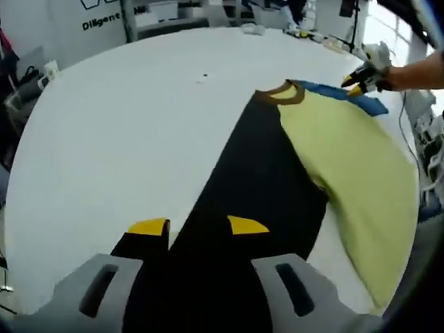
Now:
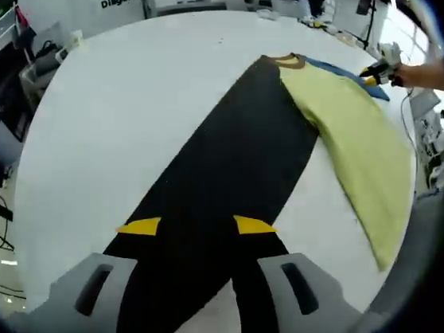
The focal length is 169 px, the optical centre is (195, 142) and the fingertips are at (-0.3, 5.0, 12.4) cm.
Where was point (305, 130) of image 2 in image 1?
[312, 195]
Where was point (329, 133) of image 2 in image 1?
[334, 189]
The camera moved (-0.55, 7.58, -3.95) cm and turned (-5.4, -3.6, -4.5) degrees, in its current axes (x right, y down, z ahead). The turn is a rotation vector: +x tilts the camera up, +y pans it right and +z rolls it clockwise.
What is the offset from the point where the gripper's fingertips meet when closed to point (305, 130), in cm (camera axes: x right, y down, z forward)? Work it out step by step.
Same point in image 1: (312, 195)
Lens distortion: too large to triangulate
Depth ≈ 19.0 cm
Right of the camera ≈ 14.6 cm
Down from the camera ≈ -1.6 cm
From the fingertips = (right, down, depth) − fingertips = (14.6, -1.6, 19.0) − (-0.3, 5.0, 12.4) = (14.9, -6.6, 6.6) cm
Would the fingertips close on that exact spot? no
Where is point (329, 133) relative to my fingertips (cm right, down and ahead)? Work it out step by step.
Same point in image 1: (334, 189)
Lens distortion: too large to triangulate
Depth ≈ 17.9 cm
Right of the camera ≈ 18.6 cm
Down from the camera ≈ -1.2 cm
From the fingertips = (right, down, depth) − fingertips = (18.6, -1.2, 17.9) − (-0.3, 5.0, 12.4) = (18.9, -6.2, 5.5) cm
Would the fingertips close on that exact spot? no
